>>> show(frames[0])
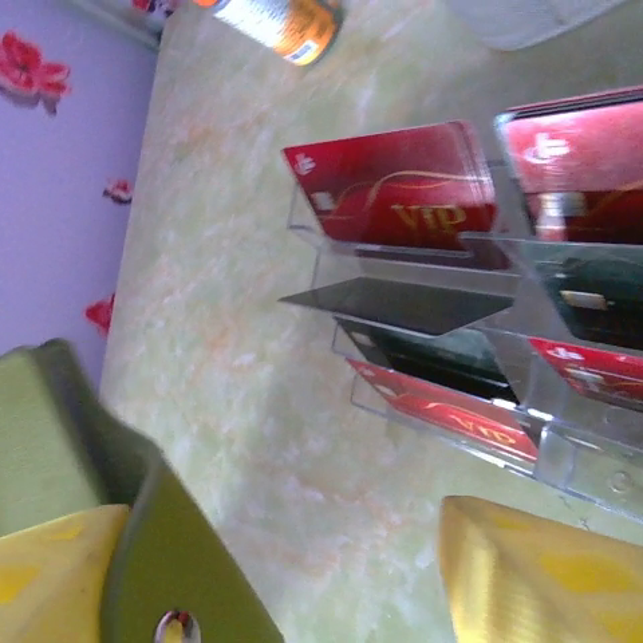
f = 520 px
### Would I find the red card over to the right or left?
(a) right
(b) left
(a)

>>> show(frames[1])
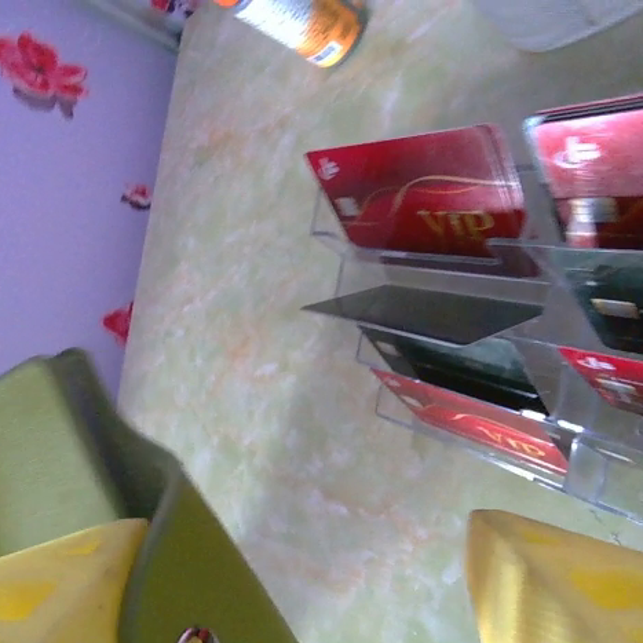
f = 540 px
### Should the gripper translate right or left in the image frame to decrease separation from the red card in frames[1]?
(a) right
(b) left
(a)

